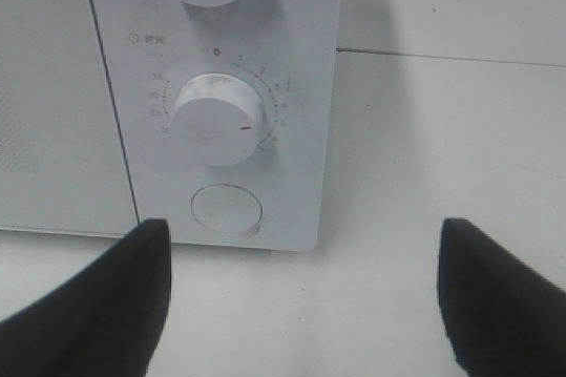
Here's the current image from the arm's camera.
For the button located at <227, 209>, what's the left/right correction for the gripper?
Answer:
Estimate: 1.4 in to the left.
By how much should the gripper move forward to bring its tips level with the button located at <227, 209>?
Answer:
I'd say 5.0 in.
